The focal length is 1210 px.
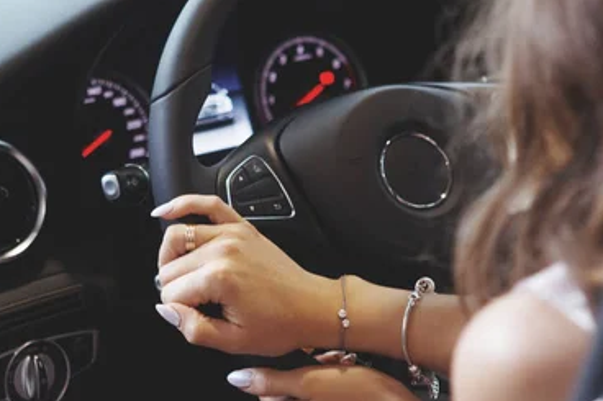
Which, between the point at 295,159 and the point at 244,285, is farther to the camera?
the point at 295,159

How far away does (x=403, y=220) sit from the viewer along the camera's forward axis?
136cm

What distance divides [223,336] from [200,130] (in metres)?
0.43

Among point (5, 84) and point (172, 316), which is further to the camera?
point (5, 84)

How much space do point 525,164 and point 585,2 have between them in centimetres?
17

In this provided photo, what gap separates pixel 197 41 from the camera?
1.24 metres

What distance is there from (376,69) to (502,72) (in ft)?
3.13

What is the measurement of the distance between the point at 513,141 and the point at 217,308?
1.39ft

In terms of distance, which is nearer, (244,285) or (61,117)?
(244,285)

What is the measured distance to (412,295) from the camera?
1.21 metres

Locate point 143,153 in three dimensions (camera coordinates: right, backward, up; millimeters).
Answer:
(-207, -1582, 62)

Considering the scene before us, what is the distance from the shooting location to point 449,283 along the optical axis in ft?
4.53

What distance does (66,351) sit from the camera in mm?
1511

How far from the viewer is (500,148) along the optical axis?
1026 mm

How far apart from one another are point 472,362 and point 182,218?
0.53 metres

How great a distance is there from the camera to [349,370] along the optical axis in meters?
1.16

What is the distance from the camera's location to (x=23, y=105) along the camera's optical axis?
147cm

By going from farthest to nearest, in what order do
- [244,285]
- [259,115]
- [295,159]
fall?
1. [259,115]
2. [295,159]
3. [244,285]

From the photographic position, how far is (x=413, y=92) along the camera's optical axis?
1.41m

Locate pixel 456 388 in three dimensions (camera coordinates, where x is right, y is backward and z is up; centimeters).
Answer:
(9, -71, -11)

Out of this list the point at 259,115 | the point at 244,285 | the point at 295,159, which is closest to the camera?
the point at 244,285

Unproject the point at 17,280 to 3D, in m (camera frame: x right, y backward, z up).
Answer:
(-0.35, -1.47, -0.10)

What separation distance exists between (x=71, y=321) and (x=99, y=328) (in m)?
0.05
